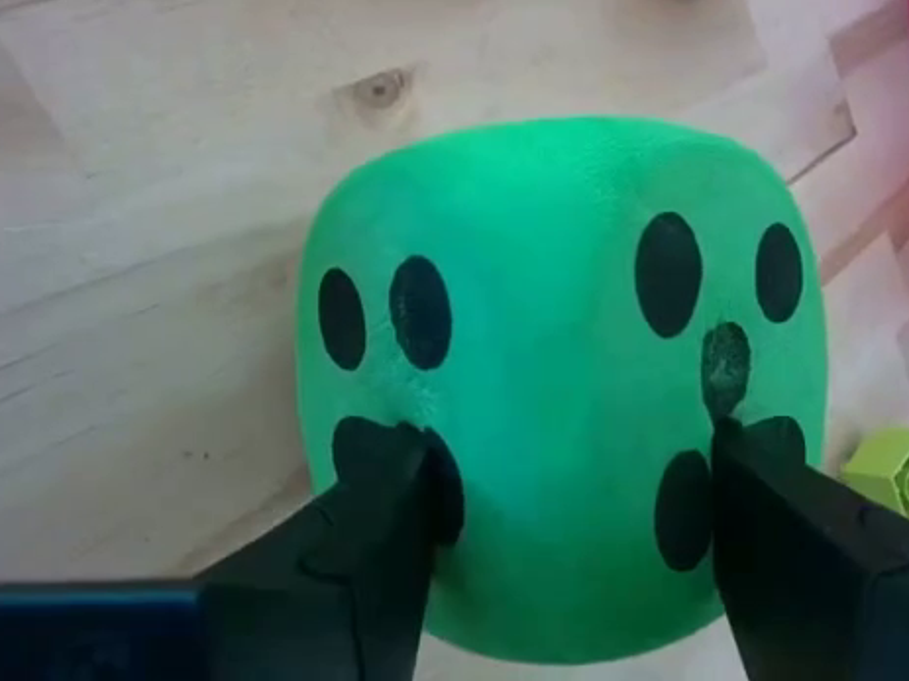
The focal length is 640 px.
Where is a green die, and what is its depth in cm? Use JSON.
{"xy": [560, 311], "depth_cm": 7.9}
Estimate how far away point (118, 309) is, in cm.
12.0
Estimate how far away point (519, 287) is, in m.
0.079
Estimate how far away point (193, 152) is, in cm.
12.7
